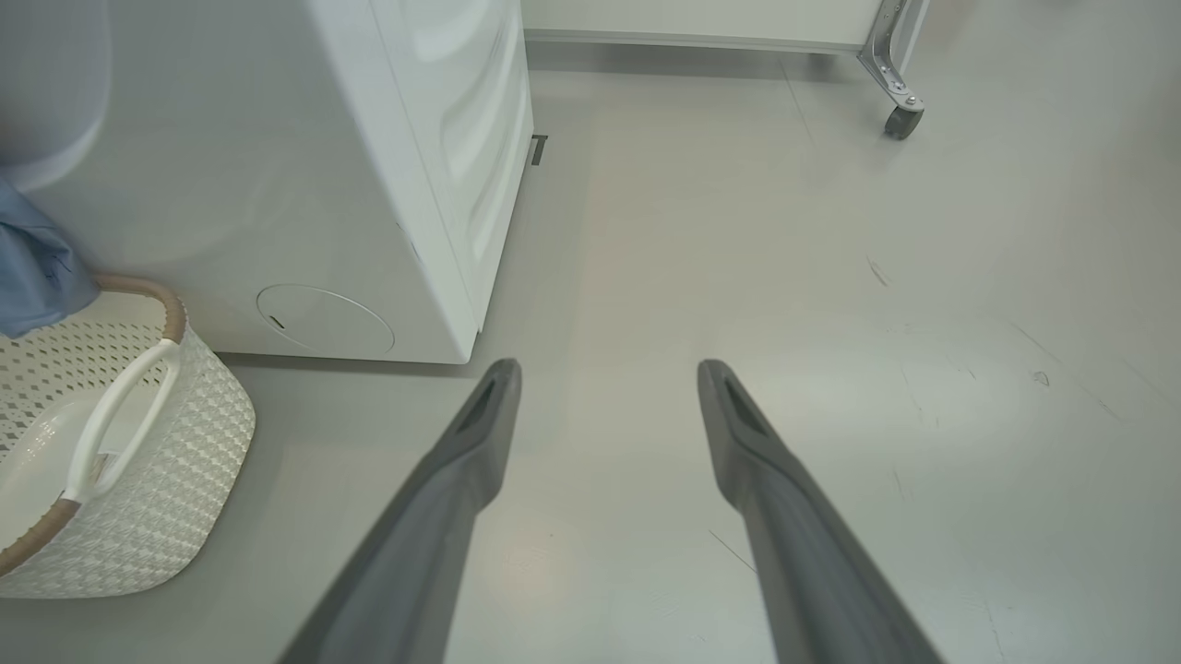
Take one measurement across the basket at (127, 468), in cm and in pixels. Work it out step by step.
Physical size ~ 24.3 cm
Opposite edges: (127, 278), (127, 593)
Apparent size = 593 - 278 = 315 px
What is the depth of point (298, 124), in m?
0.245
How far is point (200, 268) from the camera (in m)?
0.341
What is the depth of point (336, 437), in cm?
43.6
